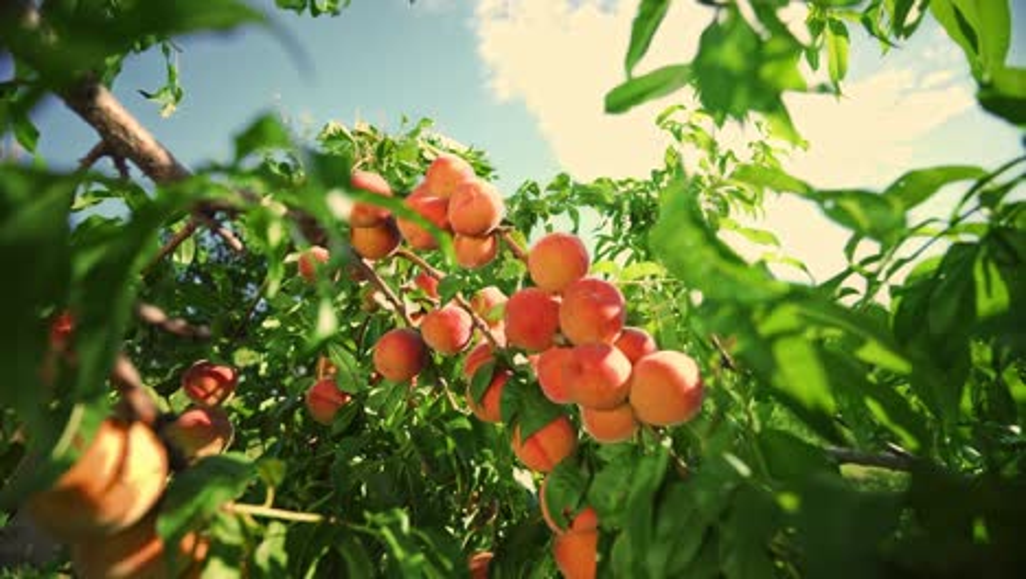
**How much distance separates the camera from the green leaf near (647, 88)?
A) 0.140 metres
B) 0.420 metres
C) 0.243 metres
D) 0.728 metres**
D

**How much distance separates the camera from the point at (952, 323)?
A) 0.717 metres
B) 3.465 metres
C) 1.576 metres**
A

**How much distance separates the camera from the twig near (172, 323)?
A) 1.262 metres
B) 0.328 metres
C) 0.643 metres
D) 2.475 metres**
C

**How much distance separates the camera from the point at (511, 404)?
A) 1.478 metres
B) 0.953 metres**
B

